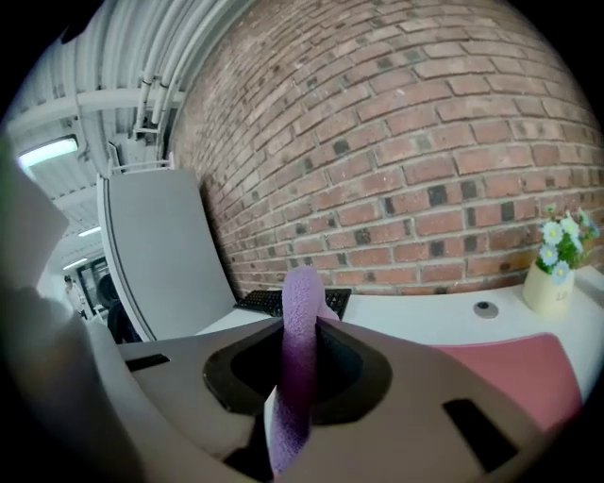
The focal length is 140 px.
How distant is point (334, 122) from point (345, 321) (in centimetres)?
49.6

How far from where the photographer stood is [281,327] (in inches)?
3.50

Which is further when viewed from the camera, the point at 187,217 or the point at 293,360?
the point at 187,217

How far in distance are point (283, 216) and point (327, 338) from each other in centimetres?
44.1

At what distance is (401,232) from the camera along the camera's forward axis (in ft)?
0.974

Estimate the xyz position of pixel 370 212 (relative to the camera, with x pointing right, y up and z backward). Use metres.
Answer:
(0.166, 0.082, -0.325)

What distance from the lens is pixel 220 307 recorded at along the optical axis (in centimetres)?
71.7

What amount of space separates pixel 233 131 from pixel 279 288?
2.409ft

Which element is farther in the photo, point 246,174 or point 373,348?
point 246,174

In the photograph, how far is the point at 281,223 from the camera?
0.493 m

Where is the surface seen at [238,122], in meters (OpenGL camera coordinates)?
(-0.274, 0.530, -0.464)

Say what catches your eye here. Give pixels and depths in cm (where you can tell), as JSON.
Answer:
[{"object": "round desk grommet", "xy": [485, 307]}, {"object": "cloth", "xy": [298, 378], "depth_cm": 7.5}]

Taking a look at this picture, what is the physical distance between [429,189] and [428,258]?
15.8cm

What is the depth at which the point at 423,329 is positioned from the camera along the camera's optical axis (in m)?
0.199

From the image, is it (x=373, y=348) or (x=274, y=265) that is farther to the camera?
(x=274, y=265)

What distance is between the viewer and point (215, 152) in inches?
24.11

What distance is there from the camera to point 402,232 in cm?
29.5

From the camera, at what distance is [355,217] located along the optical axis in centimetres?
35.0
